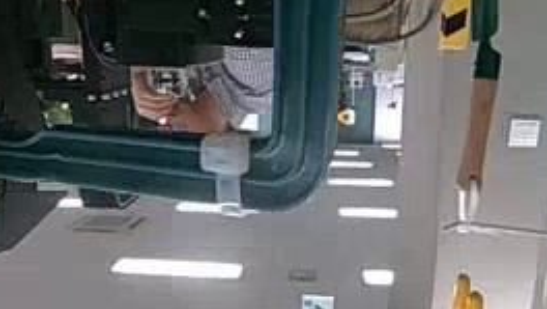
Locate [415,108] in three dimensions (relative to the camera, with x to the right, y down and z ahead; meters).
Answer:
(0.711, -0.229, 2.318)

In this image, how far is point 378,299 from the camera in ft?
10.661

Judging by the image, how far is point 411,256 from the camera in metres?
2.330

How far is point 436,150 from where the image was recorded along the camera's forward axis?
78.90 inches

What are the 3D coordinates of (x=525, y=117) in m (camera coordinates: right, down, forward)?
(1.102, -0.163, 2.037)

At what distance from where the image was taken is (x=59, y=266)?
371.2cm

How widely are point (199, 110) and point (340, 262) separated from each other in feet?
9.575

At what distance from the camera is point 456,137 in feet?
6.369

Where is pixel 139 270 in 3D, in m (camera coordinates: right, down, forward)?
(-1.110, 0.963, 3.635)

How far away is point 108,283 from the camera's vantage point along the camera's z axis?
345.6 cm

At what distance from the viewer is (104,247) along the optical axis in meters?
4.047

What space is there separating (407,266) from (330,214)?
230.1 centimetres

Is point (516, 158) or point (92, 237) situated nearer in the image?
point (516, 158)

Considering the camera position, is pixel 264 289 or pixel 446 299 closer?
pixel 446 299

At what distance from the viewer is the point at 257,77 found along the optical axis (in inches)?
41.86

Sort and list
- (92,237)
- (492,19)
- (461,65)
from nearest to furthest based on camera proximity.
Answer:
(492,19), (461,65), (92,237)

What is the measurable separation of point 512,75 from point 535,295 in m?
1.779

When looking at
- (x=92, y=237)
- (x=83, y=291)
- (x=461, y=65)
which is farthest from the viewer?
(x=92, y=237)

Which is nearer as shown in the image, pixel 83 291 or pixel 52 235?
pixel 83 291

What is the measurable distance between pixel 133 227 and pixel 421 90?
10.775 ft

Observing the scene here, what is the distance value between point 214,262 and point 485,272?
7.622 feet

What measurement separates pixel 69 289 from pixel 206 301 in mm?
1103

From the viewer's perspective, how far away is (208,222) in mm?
4567
